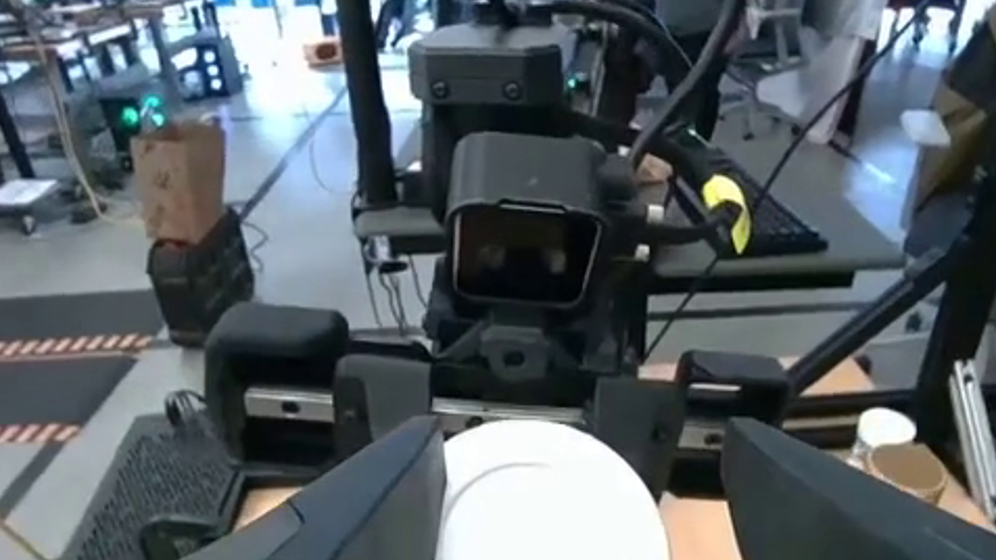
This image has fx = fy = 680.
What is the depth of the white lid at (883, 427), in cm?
56.3
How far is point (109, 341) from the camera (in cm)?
245.1
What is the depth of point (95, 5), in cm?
365.0
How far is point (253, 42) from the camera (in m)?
4.573
